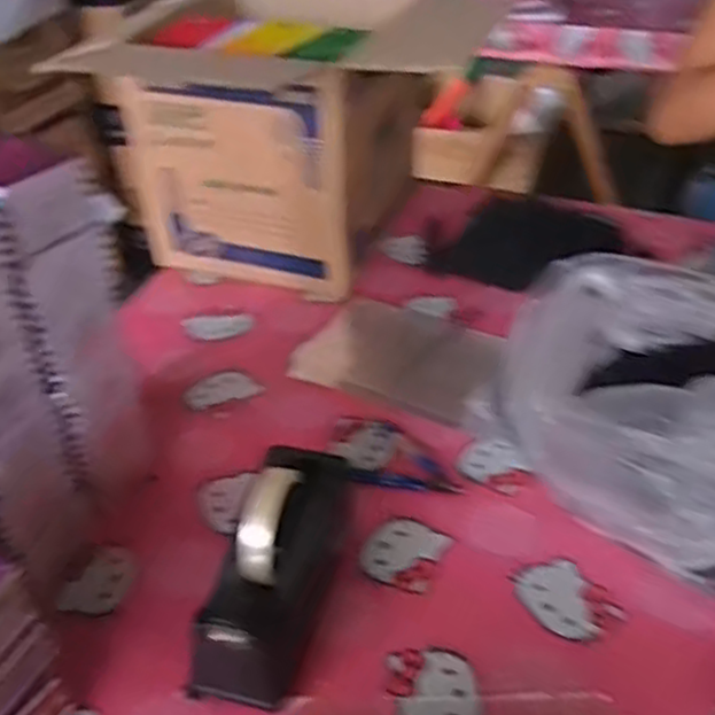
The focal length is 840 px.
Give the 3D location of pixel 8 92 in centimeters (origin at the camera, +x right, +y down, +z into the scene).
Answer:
(-90.7, -68.8, 221.2)

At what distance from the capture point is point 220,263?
3.883ft

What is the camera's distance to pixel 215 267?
1.173 metres

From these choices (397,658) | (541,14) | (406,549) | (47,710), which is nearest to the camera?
(47,710)

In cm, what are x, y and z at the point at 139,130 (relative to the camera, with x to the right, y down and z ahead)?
(-28.5, -29.6, 111.0)

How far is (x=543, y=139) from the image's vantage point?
2.625m

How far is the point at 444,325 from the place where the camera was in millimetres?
1066

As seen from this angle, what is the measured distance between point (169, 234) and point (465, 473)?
1.857 feet

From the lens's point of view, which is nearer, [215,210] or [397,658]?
[397,658]

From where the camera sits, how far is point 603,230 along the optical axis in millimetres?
1271

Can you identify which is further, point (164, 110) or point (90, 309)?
point (164, 110)

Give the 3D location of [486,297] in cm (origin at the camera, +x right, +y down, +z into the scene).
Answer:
(16.5, -7.6, 108.3)

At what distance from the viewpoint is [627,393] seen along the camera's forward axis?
0.724m

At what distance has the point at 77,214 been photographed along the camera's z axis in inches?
26.89

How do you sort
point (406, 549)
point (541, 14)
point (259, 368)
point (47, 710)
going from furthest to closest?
point (541, 14) → point (259, 368) → point (406, 549) → point (47, 710)

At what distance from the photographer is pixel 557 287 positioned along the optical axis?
0.941 m

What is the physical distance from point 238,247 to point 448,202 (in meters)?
0.338

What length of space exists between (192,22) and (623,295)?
0.674 metres

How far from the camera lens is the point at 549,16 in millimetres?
2221

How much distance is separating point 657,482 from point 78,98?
7.150 ft

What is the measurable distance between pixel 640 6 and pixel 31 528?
7.679ft

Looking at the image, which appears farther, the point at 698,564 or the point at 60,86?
the point at 60,86

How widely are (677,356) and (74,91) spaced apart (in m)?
2.051
